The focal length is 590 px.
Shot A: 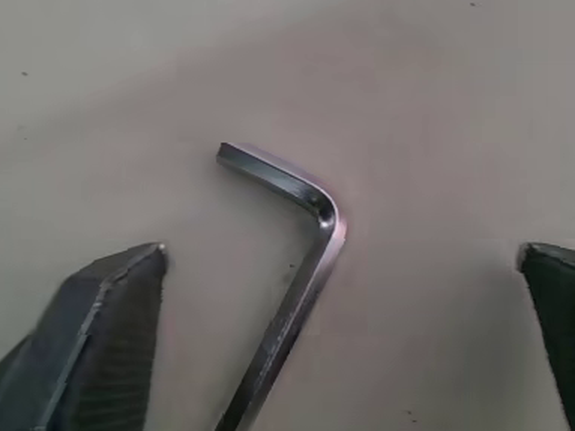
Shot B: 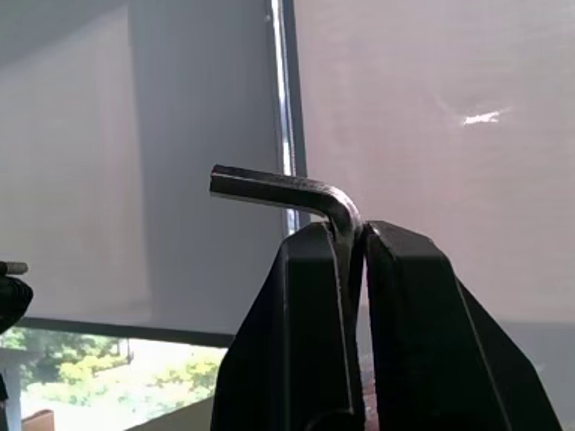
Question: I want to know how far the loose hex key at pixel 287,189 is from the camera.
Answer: 10.0 cm

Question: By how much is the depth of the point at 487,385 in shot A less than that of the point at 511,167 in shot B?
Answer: 62.5 cm

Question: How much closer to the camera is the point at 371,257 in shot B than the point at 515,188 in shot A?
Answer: 2.3 cm

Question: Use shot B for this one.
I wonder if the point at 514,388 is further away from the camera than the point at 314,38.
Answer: nope

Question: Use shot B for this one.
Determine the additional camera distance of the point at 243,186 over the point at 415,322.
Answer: 3.2 cm

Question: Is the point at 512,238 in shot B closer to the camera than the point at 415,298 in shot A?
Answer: nope

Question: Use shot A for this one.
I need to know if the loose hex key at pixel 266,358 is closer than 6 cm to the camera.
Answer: nope

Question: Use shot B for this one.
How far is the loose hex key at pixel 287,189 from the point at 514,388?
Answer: 4.8 cm

